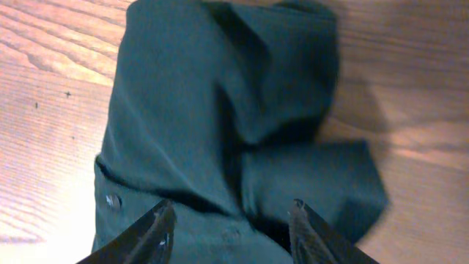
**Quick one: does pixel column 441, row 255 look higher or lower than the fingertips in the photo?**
lower

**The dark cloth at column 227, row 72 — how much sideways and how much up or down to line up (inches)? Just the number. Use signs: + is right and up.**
-0.2, 1.4

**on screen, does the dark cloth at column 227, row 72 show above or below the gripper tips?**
above

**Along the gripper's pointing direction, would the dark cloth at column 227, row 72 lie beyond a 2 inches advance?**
yep

